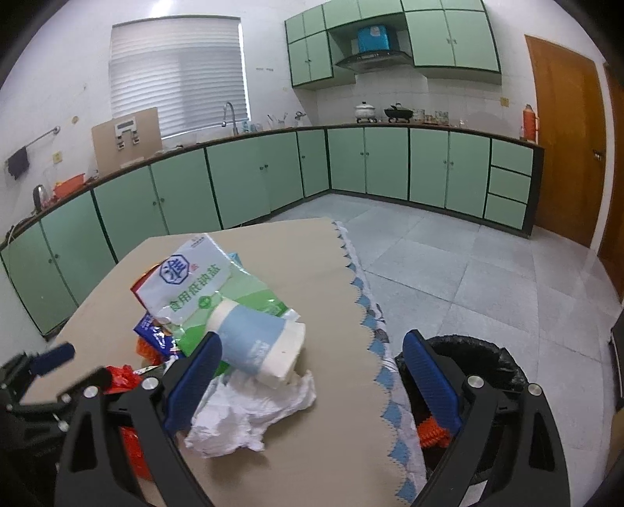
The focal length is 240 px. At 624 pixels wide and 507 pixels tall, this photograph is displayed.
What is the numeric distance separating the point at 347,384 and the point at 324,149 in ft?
8.537

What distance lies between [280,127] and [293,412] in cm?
291.3

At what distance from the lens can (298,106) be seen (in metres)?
2.553

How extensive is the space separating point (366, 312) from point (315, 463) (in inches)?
6.97

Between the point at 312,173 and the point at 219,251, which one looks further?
the point at 312,173

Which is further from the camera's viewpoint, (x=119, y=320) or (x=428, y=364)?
(x=119, y=320)

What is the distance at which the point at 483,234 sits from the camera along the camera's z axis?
151.3 centimetres

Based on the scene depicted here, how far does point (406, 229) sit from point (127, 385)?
5.938 ft

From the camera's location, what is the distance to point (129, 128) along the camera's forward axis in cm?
112.8

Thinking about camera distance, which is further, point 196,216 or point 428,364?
point 196,216

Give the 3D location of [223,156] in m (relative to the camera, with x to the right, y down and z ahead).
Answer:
(-0.691, -0.841, 1.607)

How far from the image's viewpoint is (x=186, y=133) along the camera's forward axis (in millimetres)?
1745

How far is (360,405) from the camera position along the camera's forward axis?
177mm

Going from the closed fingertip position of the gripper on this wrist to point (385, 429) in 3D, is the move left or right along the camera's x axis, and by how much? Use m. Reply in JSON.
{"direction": "right", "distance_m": 0.056}

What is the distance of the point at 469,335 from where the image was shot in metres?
0.803

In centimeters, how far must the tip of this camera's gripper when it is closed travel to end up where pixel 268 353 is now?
5.3

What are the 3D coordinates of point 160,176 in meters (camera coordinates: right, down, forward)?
(-1.049, -0.612, 1.311)

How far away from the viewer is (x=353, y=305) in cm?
28.7

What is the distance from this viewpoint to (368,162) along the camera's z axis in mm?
2180

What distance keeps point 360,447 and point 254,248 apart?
1.280 ft

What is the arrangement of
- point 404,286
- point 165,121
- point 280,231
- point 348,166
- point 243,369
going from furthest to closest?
point 348,166 → point 165,121 → point 404,286 → point 280,231 → point 243,369

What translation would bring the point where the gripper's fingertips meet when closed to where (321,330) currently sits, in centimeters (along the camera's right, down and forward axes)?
(0.8, 3.4, 13.1)

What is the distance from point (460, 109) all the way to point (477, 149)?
2.361 feet

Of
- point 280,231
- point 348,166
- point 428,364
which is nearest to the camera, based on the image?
point 428,364

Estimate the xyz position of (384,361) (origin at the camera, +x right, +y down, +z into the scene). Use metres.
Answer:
(0.068, 0.091, 0.210)

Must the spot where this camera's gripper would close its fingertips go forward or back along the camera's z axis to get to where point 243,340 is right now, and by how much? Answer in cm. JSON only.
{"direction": "forward", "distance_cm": 3.7}

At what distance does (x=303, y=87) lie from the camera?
241.5 centimetres
